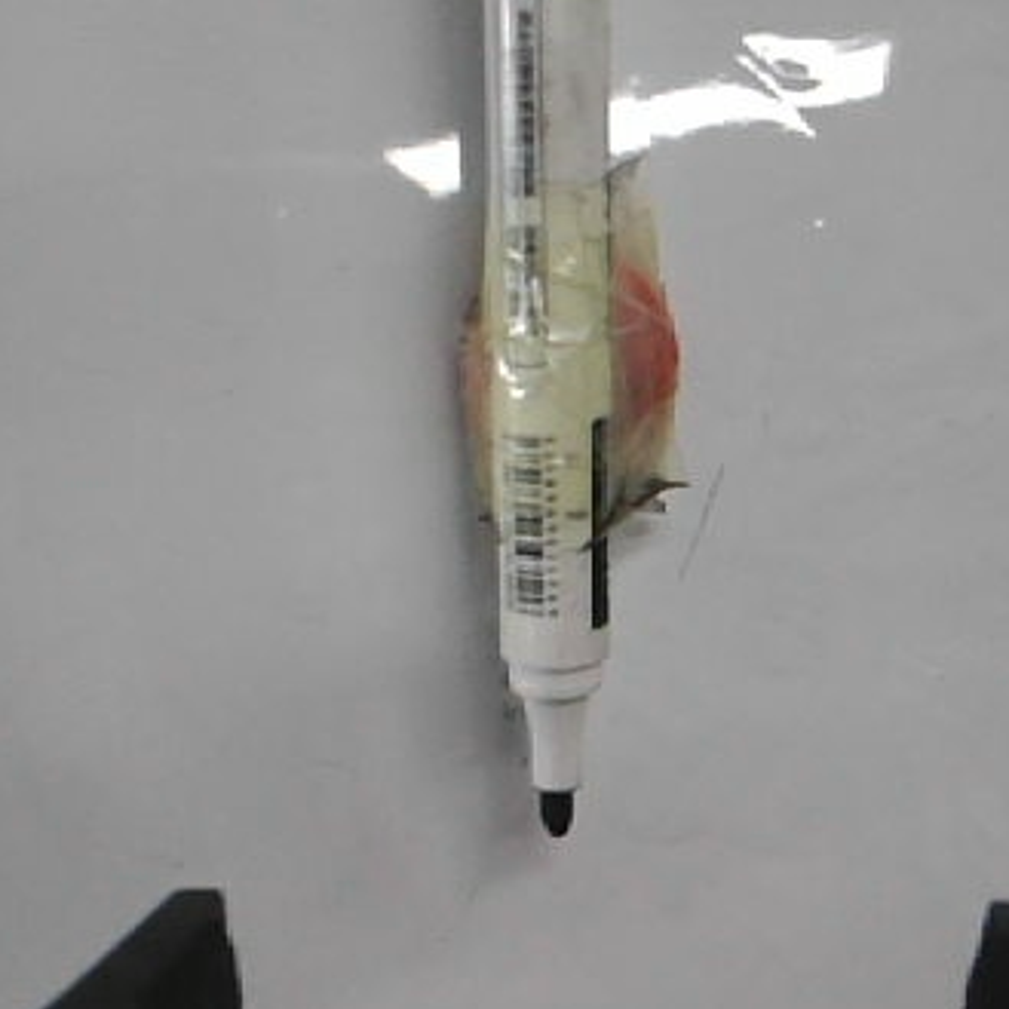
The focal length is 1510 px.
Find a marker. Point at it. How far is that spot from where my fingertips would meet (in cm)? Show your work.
Where the fingertips would meet: pixel (598, 1003), depth ≈ 11.6 cm
Marker: pixel (550, 265), depth ≈ 18.7 cm
Ahead = object depth − fingertip depth = 18.7 − 11.6 = 7.1 cm
Right of the fingertips ≈ -0.6 cm
Down from the fingertips ≈ -7.1 cm
Straight-line distance = √(ahead² + right² + down²) = √(7.1² + (-0.6)² + (-7.1)²) = 10.1 cm
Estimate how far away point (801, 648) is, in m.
0.226
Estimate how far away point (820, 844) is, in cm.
23.3
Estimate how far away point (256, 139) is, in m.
0.198
